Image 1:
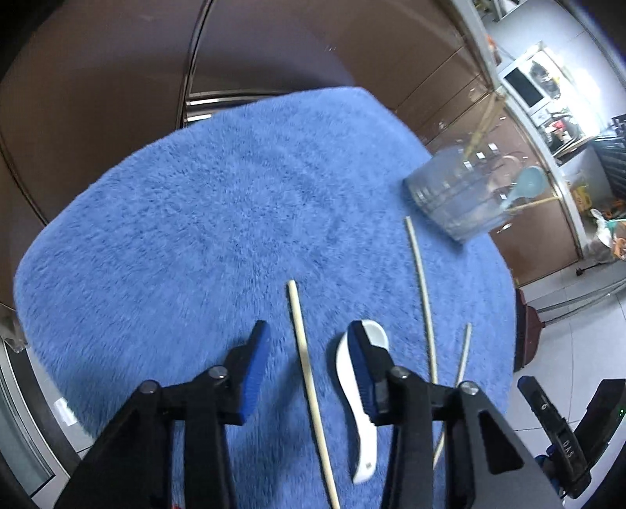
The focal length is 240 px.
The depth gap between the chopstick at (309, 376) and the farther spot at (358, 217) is 77 mm.
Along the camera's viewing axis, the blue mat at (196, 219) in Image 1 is 148 mm out.
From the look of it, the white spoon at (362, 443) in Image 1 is 131 mm from the camera.
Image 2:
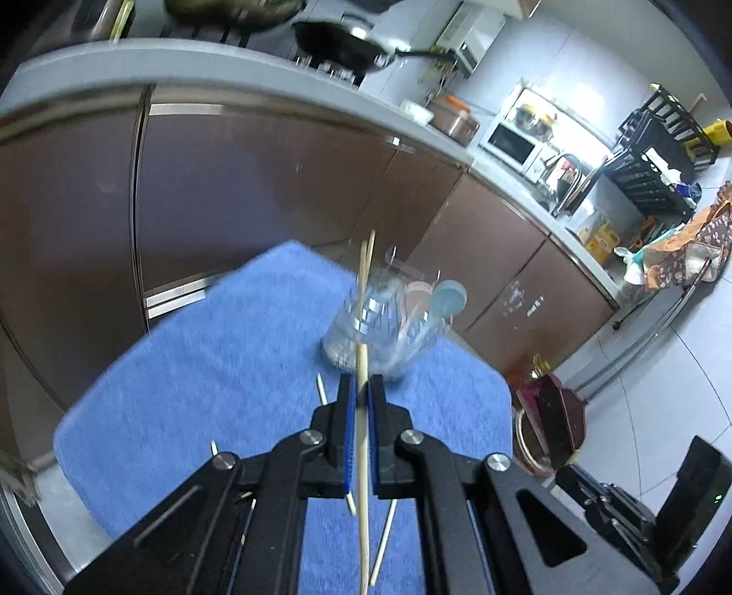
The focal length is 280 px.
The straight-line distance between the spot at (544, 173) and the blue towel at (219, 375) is 1709 mm.
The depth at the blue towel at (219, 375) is 318 mm.
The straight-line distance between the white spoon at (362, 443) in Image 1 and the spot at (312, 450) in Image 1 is 35 mm.
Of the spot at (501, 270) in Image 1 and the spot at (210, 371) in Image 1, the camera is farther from the spot at (501, 270) in Image 1.
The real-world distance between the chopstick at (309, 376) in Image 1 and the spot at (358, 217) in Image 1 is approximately 147 mm.
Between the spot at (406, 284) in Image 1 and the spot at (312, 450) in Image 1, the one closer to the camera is the spot at (312, 450) in Image 1.
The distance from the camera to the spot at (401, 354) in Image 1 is 189 mm.
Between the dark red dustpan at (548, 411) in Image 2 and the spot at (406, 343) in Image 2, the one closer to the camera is the spot at (406, 343) in Image 2.
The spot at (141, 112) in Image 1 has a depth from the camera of 194 mm.
